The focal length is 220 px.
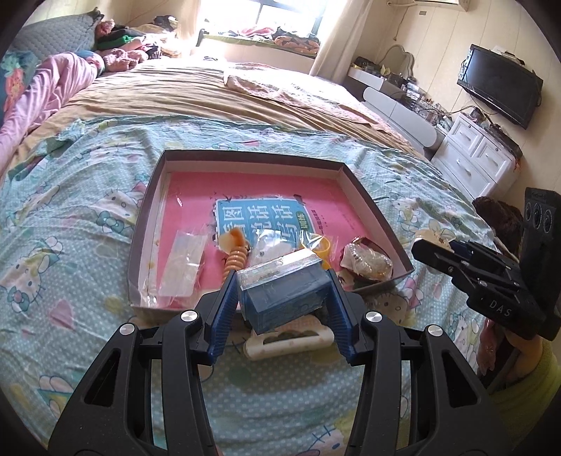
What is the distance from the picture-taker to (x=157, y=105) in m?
0.473

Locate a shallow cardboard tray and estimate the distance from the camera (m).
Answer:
(252, 158), 0.320 m

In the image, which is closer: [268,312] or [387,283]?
[268,312]

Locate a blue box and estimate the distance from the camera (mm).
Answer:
(286, 298), 93 mm

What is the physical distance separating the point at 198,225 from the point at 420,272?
319 millimetres

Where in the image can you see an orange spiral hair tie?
(236, 260)

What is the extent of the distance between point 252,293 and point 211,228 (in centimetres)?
16.4

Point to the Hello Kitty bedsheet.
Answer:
[70,246]

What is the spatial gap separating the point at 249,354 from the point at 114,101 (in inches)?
30.86

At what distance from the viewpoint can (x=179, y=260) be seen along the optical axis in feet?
0.611

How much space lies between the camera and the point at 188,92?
1.916 ft

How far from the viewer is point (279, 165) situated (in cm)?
34.0

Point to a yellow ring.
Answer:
(324, 247)

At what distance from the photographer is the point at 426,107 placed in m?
1.479

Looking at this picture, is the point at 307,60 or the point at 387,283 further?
the point at 307,60

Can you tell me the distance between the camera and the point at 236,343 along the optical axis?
0.164 metres

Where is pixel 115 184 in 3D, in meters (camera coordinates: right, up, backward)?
(-0.239, 0.057, -0.244)

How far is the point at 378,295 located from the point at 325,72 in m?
2.873

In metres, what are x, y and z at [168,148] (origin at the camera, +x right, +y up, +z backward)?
(-0.201, 0.136, -0.334)

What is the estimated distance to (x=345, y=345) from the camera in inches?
2.81

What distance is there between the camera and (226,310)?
89 mm

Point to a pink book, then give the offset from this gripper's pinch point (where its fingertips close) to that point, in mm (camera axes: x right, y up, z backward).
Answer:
(267,194), offset (-18, 78, -177)

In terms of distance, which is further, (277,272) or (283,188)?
(283,188)
